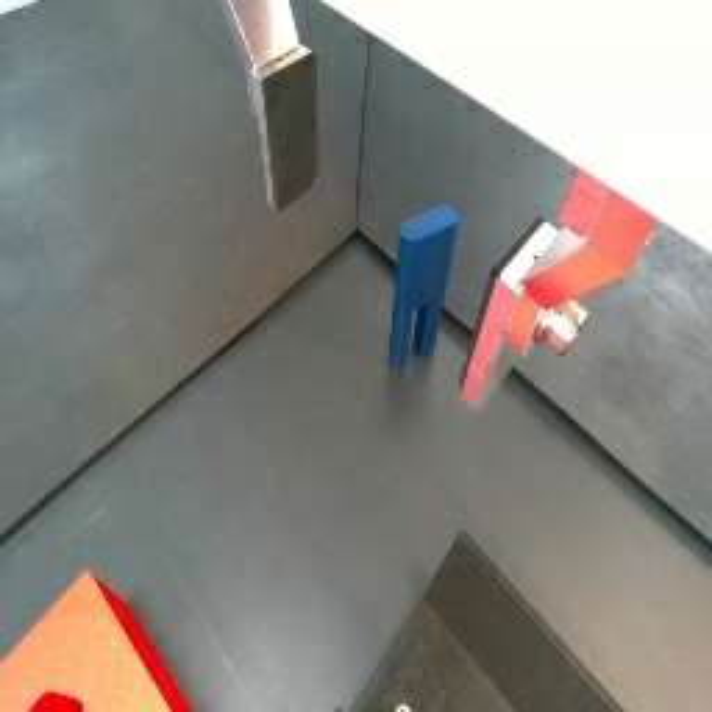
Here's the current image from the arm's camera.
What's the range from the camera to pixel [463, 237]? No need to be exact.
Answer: ~0.36 m
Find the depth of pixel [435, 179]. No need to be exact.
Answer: ~0.37 m
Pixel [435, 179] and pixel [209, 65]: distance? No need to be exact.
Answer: ~0.19 m
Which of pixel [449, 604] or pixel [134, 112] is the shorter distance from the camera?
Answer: pixel [449, 604]
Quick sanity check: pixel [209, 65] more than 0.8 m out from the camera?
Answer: no
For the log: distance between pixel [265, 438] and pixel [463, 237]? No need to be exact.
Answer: ~0.20 m
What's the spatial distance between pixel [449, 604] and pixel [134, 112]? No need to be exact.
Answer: ~0.32 m
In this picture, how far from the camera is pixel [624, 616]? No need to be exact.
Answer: ~0.26 m
